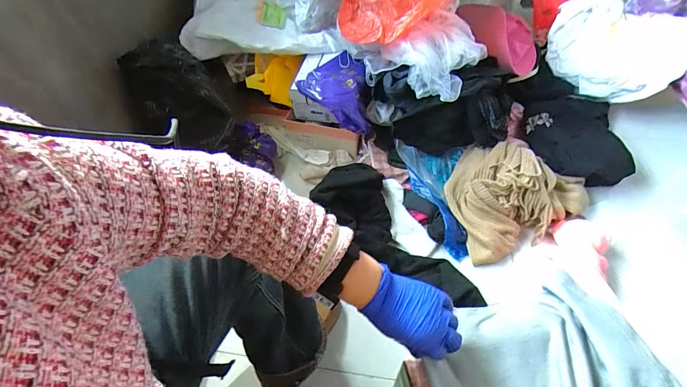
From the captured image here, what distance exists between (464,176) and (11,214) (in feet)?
3.156

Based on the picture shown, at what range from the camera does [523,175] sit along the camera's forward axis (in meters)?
0.877

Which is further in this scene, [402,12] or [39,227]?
[402,12]

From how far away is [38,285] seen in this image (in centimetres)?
19.0

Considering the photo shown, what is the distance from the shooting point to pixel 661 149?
3.520ft

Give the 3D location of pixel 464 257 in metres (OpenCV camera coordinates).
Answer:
(0.329, 0.173, 0.916)

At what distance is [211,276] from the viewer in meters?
0.480

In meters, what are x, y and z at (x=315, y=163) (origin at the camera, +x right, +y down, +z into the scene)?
(-0.094, -0.098, 1.112)

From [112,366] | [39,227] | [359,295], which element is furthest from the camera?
[359,295]

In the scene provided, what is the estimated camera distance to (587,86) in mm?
1111

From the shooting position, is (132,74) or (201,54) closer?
(132,74)

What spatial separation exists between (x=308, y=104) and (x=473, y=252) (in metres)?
0.651

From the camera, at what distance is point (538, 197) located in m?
0.877

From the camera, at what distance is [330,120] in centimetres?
110.2

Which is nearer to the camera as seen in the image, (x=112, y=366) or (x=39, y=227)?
(x=39, y=227)

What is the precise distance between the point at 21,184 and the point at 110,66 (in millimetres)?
987

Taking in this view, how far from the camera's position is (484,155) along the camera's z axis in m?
0.965

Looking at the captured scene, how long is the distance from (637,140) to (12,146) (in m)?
1.497

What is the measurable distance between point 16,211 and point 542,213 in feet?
3.294

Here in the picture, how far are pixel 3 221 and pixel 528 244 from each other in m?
1.027

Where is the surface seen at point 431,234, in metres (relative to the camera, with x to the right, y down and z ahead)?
(0.247, 0.115, 0.943)

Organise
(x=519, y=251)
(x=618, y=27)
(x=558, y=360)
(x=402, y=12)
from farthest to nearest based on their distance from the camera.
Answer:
(x=618, y=27)
(x=519, y=251)
(x=402, y=12)
(x=558, y=360)

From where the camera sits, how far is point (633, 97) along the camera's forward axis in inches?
42.70
